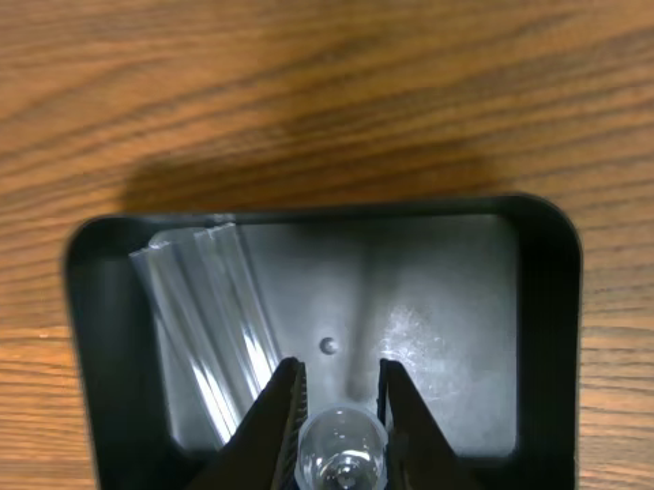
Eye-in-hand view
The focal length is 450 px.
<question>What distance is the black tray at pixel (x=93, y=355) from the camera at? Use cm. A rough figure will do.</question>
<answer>The black tray at pixel (x=93, y=355) sits about 18 centimeters away.</answer>
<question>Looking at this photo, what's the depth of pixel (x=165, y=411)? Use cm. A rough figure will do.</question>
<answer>Maybe 22 centimeters.</answer>
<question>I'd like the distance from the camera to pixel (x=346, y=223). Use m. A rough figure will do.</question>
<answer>The depth is 0.19 meters.</answer>
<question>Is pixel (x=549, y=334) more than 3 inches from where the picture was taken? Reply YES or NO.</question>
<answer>YES</answer>
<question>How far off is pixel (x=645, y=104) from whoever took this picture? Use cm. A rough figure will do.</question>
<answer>The depth is 17 centimeters.</answer>
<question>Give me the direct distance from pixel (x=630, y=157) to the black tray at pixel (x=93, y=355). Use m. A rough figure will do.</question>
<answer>I get 0.23 meters.</answer>
